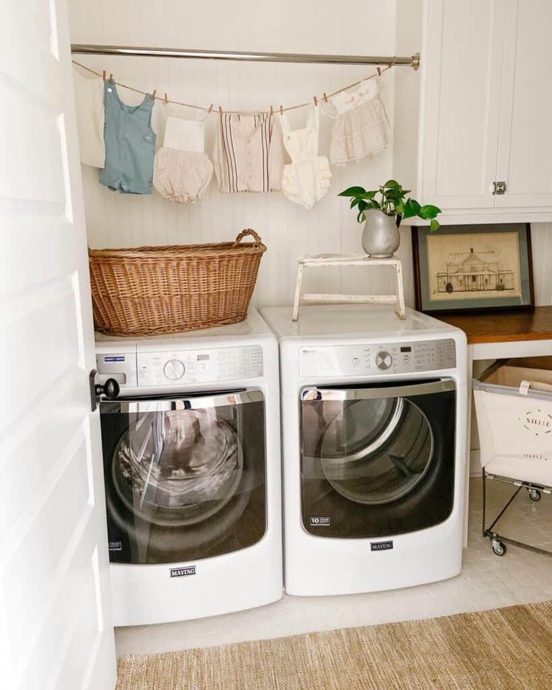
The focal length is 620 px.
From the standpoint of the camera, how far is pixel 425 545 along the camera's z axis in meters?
2.08

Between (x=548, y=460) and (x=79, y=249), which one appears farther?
(x=548, y=460)

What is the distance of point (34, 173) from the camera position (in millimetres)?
1069

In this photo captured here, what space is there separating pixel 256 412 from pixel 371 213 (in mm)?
838

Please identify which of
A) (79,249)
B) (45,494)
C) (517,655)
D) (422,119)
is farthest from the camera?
(422,119)

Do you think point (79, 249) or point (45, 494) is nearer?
point (45, 494)

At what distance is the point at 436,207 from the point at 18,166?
1.50 meters

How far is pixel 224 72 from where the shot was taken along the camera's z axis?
2.41m

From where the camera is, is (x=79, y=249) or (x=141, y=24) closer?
(x=79, y=249)

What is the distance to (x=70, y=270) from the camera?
4.25 feet

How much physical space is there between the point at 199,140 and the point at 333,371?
1.00m

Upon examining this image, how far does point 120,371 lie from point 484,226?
5.66 ft

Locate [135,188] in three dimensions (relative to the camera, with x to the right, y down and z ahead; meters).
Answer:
(-0.51, -0.56, 2.22)

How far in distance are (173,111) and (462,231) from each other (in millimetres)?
1293

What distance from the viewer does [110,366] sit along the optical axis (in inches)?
70.2

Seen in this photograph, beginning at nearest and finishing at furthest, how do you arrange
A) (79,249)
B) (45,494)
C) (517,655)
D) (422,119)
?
(45,494) → (79,249) → (517,655) → (422,119)

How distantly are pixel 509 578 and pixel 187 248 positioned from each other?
164 centimetres

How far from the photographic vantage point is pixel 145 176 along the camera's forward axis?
2.22 metres

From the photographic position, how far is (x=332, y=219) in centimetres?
260

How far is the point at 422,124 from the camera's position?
7.51ft

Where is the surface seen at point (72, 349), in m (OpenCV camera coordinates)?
(-0.43, 0.01, 1.31)

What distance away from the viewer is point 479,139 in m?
2.33

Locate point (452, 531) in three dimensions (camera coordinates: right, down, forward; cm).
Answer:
(60, 63, 211)
